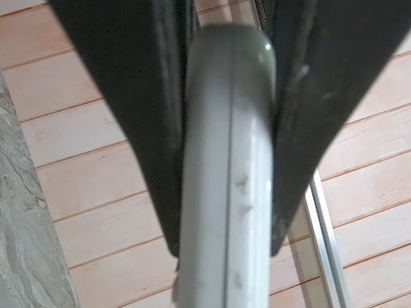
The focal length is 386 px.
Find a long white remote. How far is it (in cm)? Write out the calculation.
Location: (224, 194)
Edges: (178, 273), (269, 276)
Size in the image = √((269 - 178)² + (276 - 273)²) = 91 px
Physical size ≈ 1.6 cm
Distance from the camera = focal length × physical size / size in the image = 386 × 1.6 / 91 = 6.8 cm
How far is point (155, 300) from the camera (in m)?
0.597
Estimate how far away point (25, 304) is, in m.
0.409
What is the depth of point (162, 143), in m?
0.066
